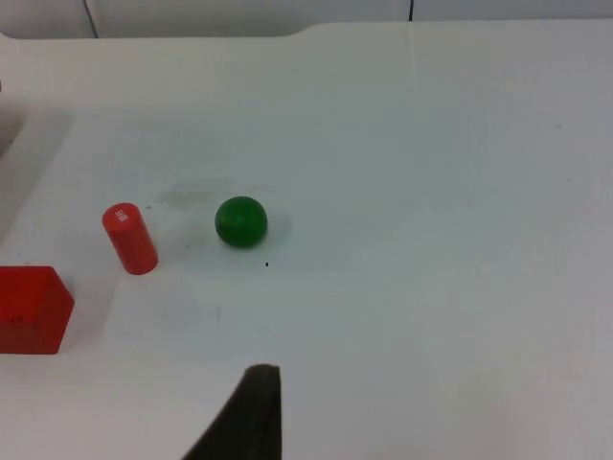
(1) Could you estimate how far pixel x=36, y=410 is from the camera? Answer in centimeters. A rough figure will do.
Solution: 41 cm from the camera.
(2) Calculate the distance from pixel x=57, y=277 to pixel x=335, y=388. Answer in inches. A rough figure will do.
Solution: It's about 9 in.
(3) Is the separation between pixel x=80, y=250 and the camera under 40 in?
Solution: yes
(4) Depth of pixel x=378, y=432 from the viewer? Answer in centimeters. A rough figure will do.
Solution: I'd say 39 cm.
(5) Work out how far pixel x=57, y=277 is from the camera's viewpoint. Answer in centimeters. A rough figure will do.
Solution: Around 44 cm.
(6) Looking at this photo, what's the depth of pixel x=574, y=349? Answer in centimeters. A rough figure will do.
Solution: Around 43 cm.
